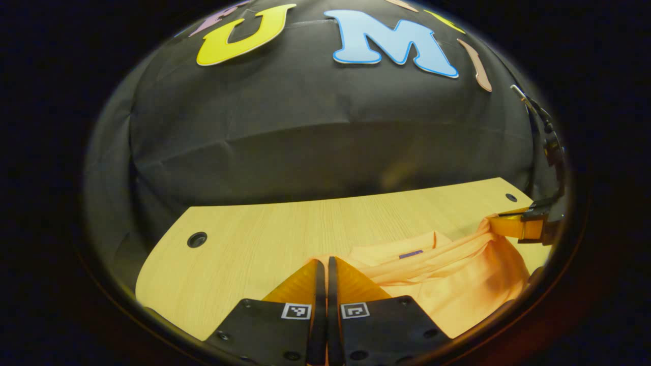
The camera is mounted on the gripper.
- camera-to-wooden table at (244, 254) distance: 229mm.
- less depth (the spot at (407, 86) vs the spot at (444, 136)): The spot at (407, 86).
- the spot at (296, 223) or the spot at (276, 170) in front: The spot at (296, 223).
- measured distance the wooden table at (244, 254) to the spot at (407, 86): 513mm.
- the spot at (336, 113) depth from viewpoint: 314mm.
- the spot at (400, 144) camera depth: 340mm.
